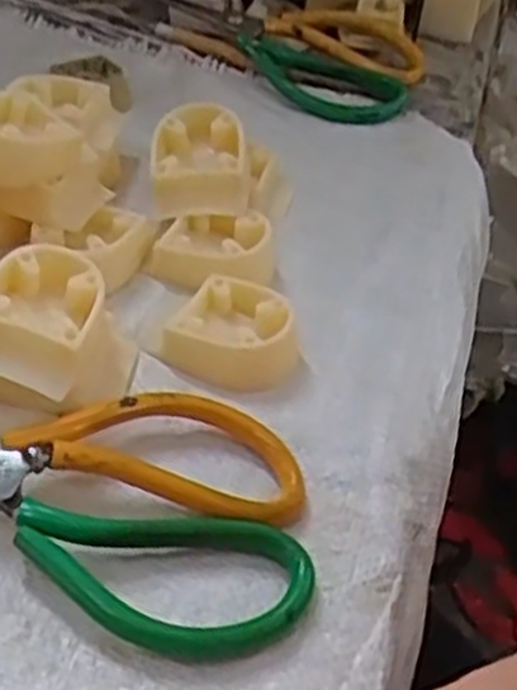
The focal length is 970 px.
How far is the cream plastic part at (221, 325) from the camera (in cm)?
40.9
